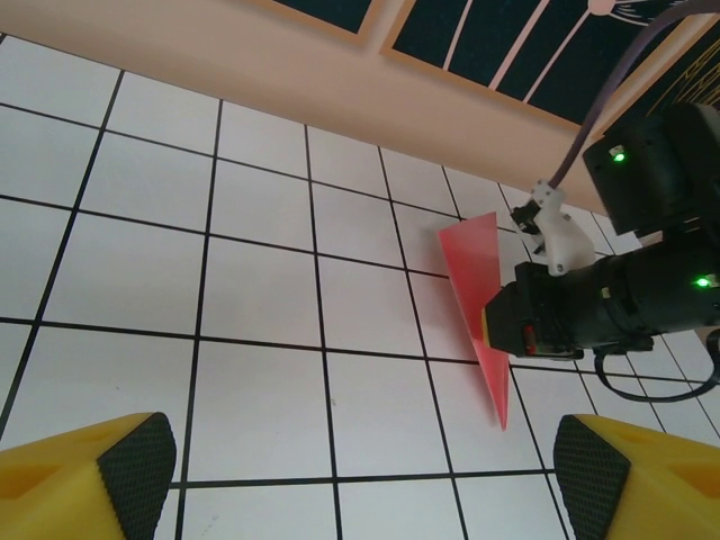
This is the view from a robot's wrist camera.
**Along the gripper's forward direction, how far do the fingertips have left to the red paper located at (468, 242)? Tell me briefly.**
36.4cm or so.

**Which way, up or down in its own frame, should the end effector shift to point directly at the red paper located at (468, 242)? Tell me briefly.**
Go down.

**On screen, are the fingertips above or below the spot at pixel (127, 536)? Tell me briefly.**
In the picture, the fingertips are above the spot at pixel (127, 536).

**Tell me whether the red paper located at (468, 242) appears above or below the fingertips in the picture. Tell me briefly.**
In the picture, the red paper located at (468, 242) is above the fingertips.

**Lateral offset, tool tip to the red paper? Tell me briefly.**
Close to 11.2cm right.

